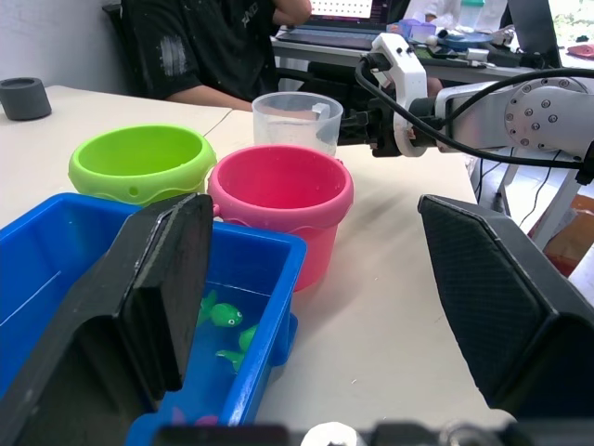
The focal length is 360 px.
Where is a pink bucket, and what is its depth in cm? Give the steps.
Position in the image: (291, 190)
Edge pixels: (239, 150), (333, 241)
Size in pixels = √((333 - 239)² + (241 - 150)²) = 131 px
True size ≈ 11.7 cm
Distance from the camera = focal length · true size / size in pixels = 360 · 11.7 / 131 = 32.2 cm
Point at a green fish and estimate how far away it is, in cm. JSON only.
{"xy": [224, 315], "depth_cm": 27.1}
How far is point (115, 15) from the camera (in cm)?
85.7
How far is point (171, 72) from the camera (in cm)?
87.9
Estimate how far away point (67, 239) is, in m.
0.28
